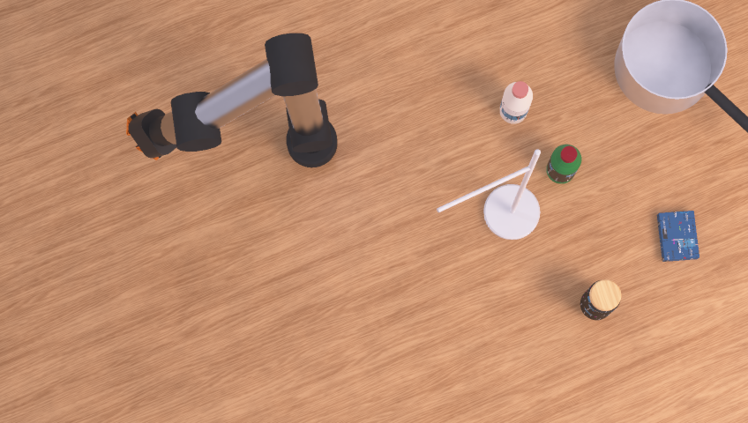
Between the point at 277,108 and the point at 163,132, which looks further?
the point at 277,108

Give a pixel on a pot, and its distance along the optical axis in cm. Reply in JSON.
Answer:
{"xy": [673, 59], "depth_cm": 286.7}

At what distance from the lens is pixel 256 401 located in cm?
273.5

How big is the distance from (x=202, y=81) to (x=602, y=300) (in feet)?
2.94

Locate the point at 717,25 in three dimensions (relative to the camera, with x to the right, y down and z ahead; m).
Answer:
(0.657, -0.357, 2.766)

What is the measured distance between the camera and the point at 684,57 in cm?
286.8

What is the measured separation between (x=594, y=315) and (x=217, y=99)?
33.13 inches

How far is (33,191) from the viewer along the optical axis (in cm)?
282.1

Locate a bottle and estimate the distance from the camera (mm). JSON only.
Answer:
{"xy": [564, 164], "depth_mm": 2718}

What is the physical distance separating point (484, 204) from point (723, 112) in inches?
20.11

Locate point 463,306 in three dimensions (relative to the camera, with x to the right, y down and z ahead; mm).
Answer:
(172, 182, 2771)

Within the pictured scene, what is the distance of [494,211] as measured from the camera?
2795mm

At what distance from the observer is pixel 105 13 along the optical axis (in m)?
2.90

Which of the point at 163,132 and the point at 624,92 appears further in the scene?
the point at 624,92

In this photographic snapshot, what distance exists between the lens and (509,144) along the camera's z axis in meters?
2.84

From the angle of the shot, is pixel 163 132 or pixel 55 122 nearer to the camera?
pixel 163 132

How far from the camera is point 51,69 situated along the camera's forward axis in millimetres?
2872

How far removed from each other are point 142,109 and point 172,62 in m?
0.11

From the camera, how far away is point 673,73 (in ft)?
9.39
